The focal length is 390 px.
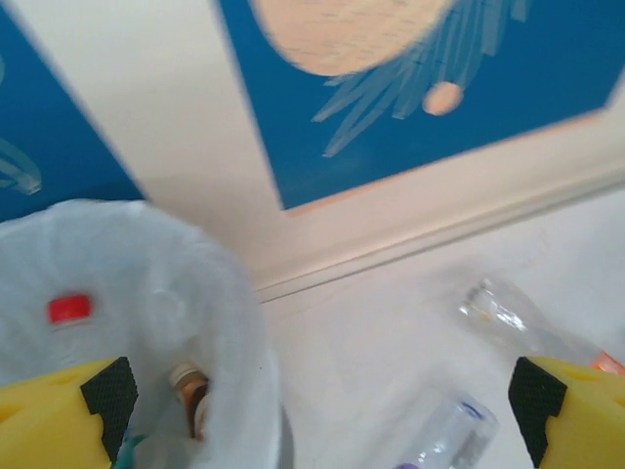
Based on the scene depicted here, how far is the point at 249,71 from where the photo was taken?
313 millimetres

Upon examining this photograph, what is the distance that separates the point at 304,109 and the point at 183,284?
19.0 centimetres

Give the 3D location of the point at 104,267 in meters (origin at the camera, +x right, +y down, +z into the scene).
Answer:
(-0.166, 0.026, 0.303)

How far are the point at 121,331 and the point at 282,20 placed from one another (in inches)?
11.78

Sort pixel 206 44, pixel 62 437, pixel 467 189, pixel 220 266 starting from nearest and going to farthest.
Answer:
pixel 62 437 < pixel 220 266 < pixel 206 44 < pixel 467 189

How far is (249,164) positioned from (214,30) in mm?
130

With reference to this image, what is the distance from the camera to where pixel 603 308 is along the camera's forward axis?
447 mm

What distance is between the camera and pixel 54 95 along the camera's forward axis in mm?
286

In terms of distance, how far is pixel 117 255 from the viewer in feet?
0.957

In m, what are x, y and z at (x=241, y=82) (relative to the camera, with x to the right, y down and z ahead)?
(-0.059, -0.126, 0.318)

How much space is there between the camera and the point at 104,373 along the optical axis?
8.3 centimetres

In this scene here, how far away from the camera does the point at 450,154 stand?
0.451m

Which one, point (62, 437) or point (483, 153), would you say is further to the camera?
point (483, 153)

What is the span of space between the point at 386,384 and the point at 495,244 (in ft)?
0.799

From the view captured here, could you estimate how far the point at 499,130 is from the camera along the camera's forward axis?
1.449 feet

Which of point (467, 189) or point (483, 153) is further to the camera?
point (467, 189)

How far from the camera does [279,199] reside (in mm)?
431
